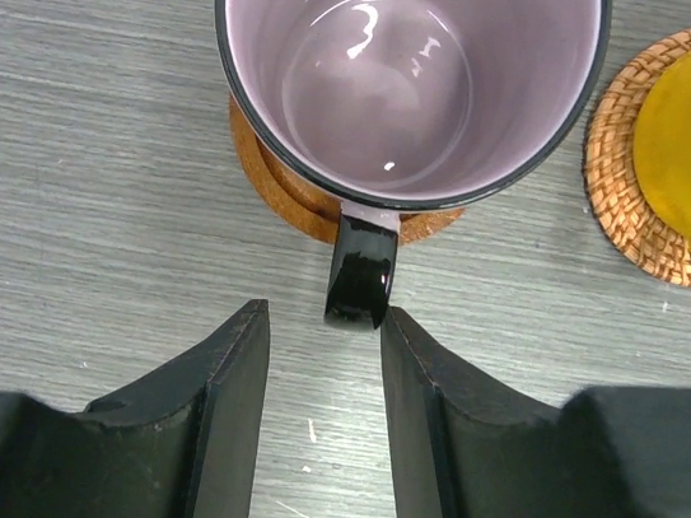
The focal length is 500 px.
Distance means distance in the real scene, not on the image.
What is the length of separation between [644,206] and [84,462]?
0.734 feet

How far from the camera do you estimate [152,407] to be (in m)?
0.070

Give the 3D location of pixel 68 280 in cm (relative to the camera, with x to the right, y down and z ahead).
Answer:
(-11.6, 0.9, 20.3)

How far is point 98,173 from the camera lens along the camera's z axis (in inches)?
7.88

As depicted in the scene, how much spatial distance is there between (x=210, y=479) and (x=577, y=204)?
0.189 meters

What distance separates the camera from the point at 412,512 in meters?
0.092

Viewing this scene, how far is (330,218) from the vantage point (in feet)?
0.646

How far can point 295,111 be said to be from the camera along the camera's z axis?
0.189m

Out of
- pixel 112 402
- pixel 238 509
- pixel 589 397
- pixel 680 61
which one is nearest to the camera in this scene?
pixel 589 397

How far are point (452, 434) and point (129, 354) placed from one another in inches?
7.01

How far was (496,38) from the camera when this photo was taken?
0.155 metres

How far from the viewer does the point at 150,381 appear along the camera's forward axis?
86 millimetres

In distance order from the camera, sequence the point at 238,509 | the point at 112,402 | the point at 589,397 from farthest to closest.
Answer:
the point at 238,509 > the point at 112,402 > the point at 589,397

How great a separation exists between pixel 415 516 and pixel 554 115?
91mm

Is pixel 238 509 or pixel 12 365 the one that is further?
pixel 12 365

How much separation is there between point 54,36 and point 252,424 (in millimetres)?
178

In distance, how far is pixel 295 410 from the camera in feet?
0.699

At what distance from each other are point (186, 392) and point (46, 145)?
167mm

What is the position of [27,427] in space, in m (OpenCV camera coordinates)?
(-0.022, 0.012, 0.034)

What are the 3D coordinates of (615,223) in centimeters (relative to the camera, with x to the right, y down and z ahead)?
(11.1, -1.5, 20.8)

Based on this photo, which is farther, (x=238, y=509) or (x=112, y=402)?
(x=238, y=509)

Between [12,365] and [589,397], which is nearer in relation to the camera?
[589,397]

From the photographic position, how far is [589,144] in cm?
20.6
